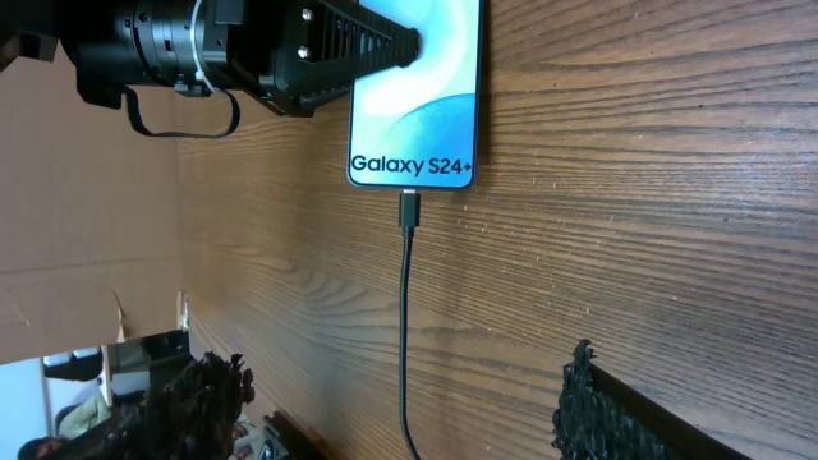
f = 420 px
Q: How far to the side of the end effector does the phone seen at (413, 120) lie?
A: About 0.3 cm right, I think.
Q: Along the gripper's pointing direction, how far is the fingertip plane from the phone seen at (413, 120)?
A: 17.4 cm ahead.
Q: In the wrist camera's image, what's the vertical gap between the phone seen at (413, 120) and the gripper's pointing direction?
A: Target offset 2.8 cm up.
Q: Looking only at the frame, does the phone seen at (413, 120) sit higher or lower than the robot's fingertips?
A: In the frame, the phone seen at (413, 120) appears higher than the robot's fingertips.
